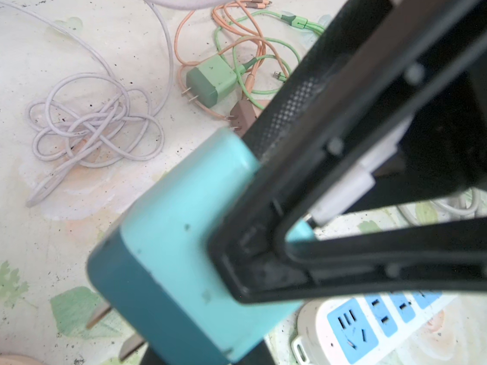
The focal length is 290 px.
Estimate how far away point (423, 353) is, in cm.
26.3
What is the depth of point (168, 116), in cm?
31.4
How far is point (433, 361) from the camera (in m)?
0.262
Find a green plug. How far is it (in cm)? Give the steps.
Location: (212, 81)
Edge pixels: (192, 94), (231, 67)
Size in pixels = √((231 − 192)² + (94 − 67)²) = 47 px
Actual size ≈ 5.1 cm
Distance = focal length × actual size ÷ size in pixels = 290 × 5.1 ÷ 47 = 31.5 cm
